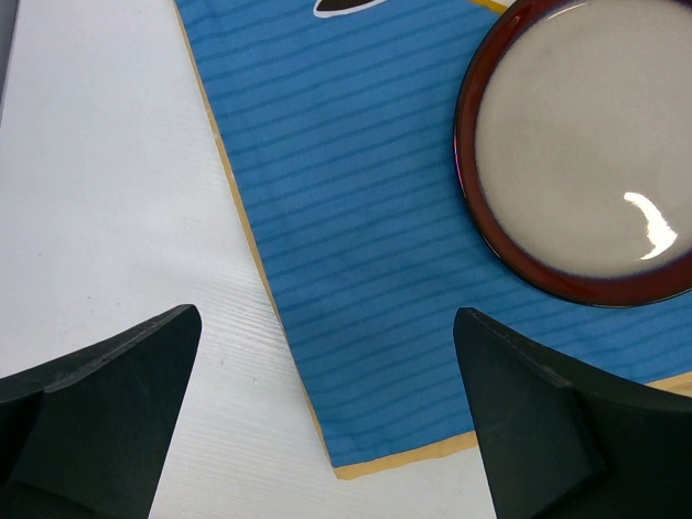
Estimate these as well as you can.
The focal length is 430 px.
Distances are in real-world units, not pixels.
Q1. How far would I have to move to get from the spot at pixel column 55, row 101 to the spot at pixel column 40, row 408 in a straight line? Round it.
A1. 11 in

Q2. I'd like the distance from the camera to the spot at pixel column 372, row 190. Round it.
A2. 11 in

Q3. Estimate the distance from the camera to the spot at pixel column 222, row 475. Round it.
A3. 12 in

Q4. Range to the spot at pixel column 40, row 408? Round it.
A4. 3 in

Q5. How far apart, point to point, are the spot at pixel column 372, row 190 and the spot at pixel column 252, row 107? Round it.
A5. 4 in

